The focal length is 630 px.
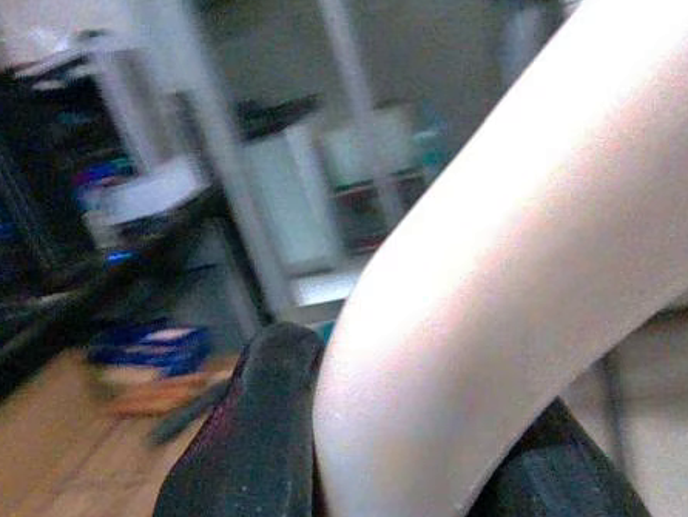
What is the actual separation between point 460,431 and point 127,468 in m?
0.945

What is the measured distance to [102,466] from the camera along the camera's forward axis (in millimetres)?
920

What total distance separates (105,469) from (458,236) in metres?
0.985

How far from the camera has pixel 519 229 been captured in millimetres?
58

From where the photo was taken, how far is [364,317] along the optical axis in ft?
0.213

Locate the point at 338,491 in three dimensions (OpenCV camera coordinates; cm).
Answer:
(-0.1, 2.4, 6.3)

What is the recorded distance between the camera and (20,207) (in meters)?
1.009

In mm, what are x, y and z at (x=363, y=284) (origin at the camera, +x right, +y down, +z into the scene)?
(2, 3, 71)

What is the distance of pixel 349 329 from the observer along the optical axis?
0.067m

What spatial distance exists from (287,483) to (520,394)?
2.4 cm

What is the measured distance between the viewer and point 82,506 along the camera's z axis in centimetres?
85.1

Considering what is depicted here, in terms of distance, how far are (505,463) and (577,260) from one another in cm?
2.2

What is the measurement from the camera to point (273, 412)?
63 millimetres

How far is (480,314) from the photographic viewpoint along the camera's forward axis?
59mm

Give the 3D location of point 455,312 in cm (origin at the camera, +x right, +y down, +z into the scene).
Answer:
(1.0, 0.5, 5.9)

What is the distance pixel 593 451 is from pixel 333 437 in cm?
2.6

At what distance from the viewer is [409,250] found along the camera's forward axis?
0.198 feet
